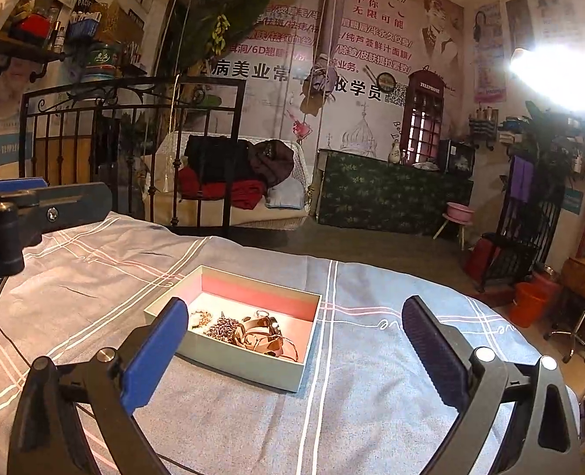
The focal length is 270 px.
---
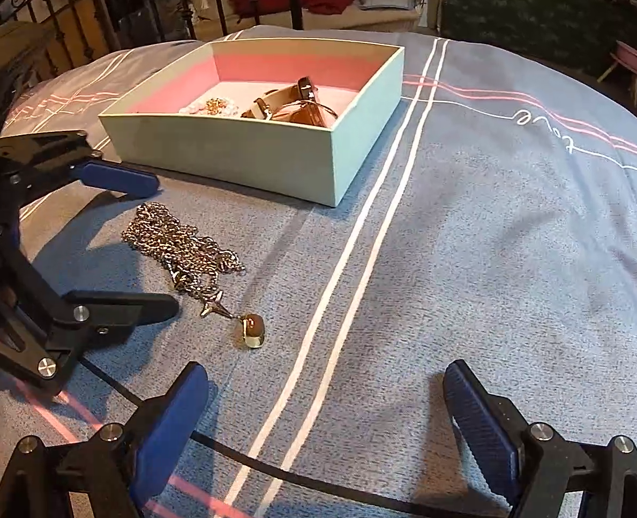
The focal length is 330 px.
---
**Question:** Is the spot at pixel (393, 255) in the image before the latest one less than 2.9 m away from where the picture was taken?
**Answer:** Yes

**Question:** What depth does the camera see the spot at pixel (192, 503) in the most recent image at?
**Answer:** Around 0.08 m

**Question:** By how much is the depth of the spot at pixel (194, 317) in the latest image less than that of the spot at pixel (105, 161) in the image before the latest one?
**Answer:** 1.25 m

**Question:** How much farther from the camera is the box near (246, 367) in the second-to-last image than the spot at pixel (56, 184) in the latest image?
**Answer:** 0.12 m

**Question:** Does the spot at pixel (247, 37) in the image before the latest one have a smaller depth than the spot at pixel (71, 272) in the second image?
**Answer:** No

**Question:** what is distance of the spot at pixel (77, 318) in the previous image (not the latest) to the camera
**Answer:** Around 0.29 m

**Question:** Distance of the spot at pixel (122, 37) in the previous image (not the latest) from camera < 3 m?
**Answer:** Yes

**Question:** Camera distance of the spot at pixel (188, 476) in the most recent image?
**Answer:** Around 0.09 m

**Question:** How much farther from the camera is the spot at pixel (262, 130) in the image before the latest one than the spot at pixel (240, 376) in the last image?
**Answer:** 2.55 m

